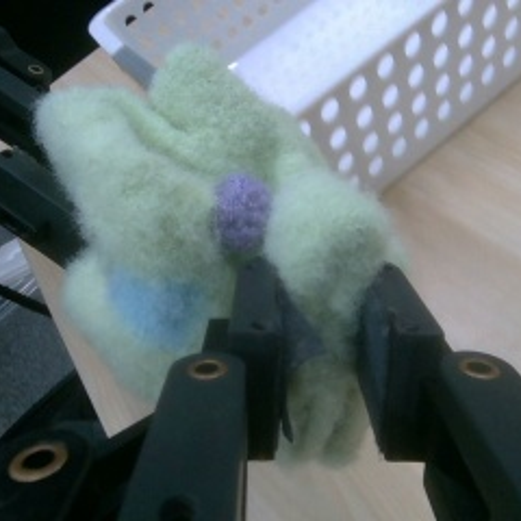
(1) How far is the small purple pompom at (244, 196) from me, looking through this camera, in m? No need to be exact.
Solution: About 0.09 metres.
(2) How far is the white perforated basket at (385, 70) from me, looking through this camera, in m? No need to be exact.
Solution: About 0.19 metres.
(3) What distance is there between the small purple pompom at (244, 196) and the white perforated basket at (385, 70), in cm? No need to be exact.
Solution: 13 centimetres
